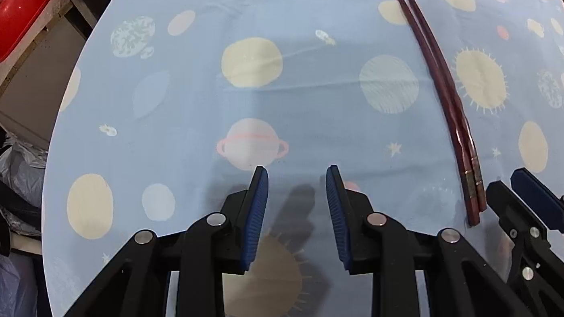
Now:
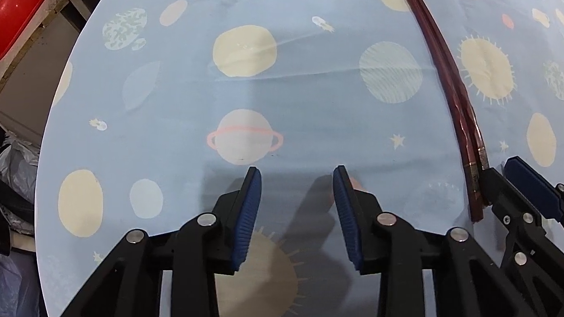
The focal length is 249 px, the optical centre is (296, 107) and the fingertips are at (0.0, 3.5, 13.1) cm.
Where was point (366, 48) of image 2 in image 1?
[366, 61]
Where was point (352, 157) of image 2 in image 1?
[351, 163]
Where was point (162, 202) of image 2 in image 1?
[174, 206]
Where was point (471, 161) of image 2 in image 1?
[467, 169]
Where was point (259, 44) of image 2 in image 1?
[264, 56]
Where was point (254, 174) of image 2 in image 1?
[262, 174]
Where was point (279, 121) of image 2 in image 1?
[283, 130]
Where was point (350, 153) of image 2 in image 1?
[349, 160]
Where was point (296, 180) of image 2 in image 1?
[300, 184]
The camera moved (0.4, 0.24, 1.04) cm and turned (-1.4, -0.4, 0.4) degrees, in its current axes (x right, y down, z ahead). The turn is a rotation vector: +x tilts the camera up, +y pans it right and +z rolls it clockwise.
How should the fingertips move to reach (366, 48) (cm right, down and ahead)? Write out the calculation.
Match in image 1: (366, 61)
Lens distortion: small
Corrected for the turn = (366, 61) rotated by (1.4, 0.4, -0.4) degrees = (368, 54)
Parallax in y = 54 - 48 = 6 px, too small to triangulate
Depth: about 17.0 cm
Right of the camera: about 5.0 cm
Down from the camera: about -4.3 cm
Offset = (right, down, depth) - fingertips = (5.0, -4.3, 17.0) - (0.0, 3.5, 13.1) = (5.0, -7.8, 3.9) cm
Is that point where the fingertips would close? no
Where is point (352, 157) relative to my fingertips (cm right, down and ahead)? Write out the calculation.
Match in image 1: (351, 163)
Lens distortion: small
Corrected for the turn = (351, 163) rotated by (1.4, 0.4, -0.4) degrees = (353, 156)
Parallax in x = 353 - 352 = 1 px, too small to triangulate
Depth: about 13.9 cm
Right of the camera = (x - centre x) * depth / focal length = (352 - 296) * 13.9 / 249 = 3.1 cm
Down from the camera = (y - centre y) * depth / focal length = (157 - 107) * 13.9 / 249 = 2.8 cm
Offset = (right, down, depth) - fingertips = (3.1, 2.8, 13.9) - (0.0, 3.5, 13.1) = (3.1, -0.7, 0.8) cm
Is that point where the fingertips would close? maybe
